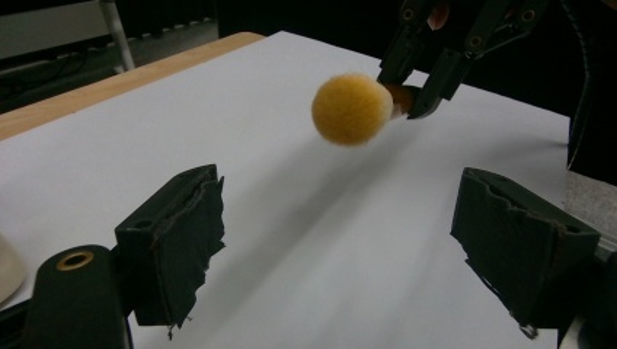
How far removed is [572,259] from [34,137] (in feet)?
1.41

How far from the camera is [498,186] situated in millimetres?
82

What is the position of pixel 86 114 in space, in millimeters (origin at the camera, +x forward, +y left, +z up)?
(361, 255, 69)

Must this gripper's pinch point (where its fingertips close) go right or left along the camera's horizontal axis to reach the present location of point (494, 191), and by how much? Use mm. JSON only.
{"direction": "right", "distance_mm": 39}

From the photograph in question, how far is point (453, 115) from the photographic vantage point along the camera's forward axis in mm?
417

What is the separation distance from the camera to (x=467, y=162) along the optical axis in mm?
344

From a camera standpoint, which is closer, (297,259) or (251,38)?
(297,259)

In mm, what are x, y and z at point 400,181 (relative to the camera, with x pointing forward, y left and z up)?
(312, -93, -7)

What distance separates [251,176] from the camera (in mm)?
302

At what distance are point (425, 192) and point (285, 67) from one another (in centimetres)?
30.1

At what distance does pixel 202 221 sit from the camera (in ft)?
0.28

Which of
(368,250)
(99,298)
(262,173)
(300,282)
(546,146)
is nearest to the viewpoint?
(99,298)

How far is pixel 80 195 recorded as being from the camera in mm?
269

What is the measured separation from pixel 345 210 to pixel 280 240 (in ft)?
0.22

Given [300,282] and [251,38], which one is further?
[251,38]

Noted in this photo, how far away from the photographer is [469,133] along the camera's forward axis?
0.39 meters

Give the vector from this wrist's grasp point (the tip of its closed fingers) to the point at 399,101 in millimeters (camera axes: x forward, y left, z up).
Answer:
(41, -34, 42)

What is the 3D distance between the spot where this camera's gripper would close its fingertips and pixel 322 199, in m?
0.17

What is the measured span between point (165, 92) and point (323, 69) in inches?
9.31

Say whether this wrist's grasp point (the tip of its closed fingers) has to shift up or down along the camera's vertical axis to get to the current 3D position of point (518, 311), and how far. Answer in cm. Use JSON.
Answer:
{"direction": "down", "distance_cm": 2.5}

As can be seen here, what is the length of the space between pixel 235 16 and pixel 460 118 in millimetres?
1204

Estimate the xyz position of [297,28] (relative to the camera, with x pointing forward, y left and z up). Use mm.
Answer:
(1157, 35, 537)

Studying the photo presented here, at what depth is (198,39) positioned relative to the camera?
2086mm

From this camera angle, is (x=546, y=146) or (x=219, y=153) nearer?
(x=219, y=153)

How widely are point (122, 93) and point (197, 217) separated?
1.300 ft

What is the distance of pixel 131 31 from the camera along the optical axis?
6.290 feet

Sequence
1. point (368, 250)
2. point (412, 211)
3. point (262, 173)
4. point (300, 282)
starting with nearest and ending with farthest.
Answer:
point (300, 282), point (368, 250), point (412, 211), point (262, 173)
